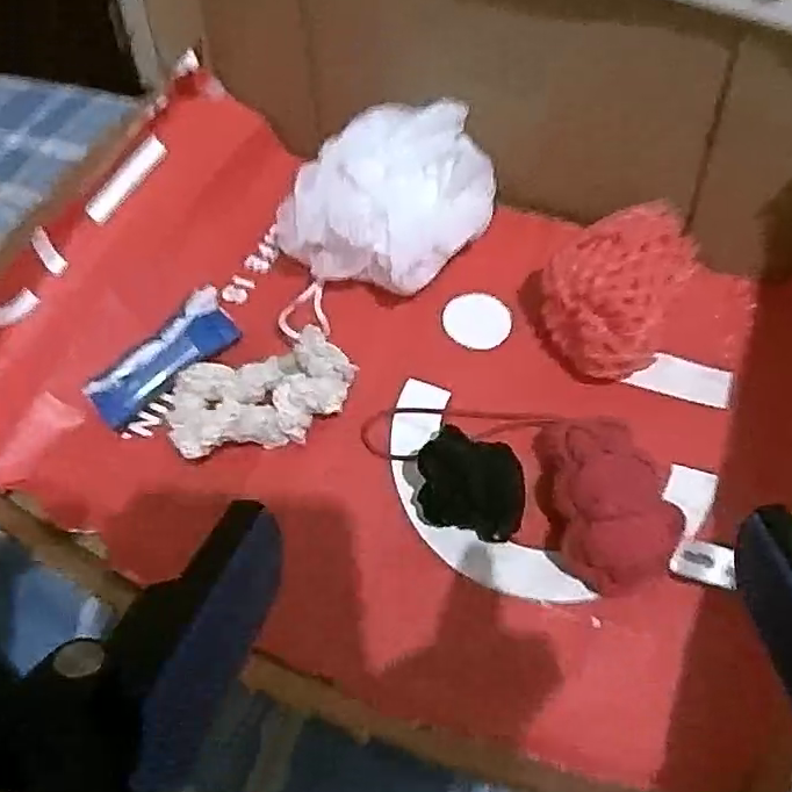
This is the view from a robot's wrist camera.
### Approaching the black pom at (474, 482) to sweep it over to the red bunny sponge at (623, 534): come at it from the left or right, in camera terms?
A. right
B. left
B

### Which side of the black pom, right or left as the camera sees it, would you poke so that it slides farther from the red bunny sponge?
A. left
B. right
B

